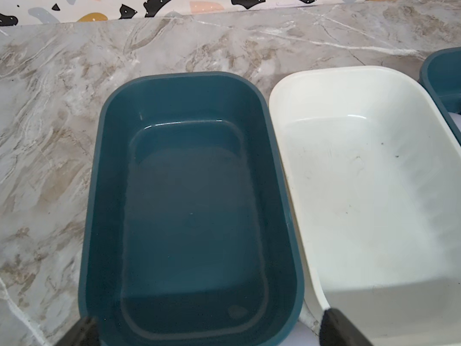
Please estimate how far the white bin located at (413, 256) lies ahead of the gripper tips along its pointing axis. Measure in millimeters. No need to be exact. 147
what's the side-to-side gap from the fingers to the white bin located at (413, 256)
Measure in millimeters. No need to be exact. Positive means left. -201
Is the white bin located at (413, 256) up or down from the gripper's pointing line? down
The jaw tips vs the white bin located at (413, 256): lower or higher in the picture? lower
